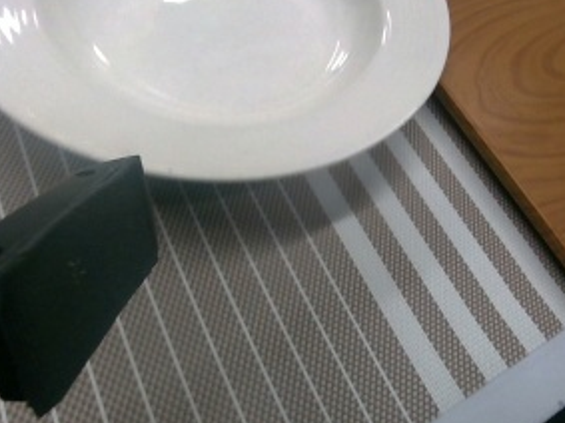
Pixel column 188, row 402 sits 14.8 cm from the camera.
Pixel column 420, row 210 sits 18.9 cm from the camera.
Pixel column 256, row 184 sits 18.7 cm from the camera.
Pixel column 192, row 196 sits 18.2 cm from the camera.
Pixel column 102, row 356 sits 15.3 cm from the camera.
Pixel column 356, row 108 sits 17.5 cm from the camera.
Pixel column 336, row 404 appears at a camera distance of 15.0 cm.
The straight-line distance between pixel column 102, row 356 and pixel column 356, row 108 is 13.0 cm.
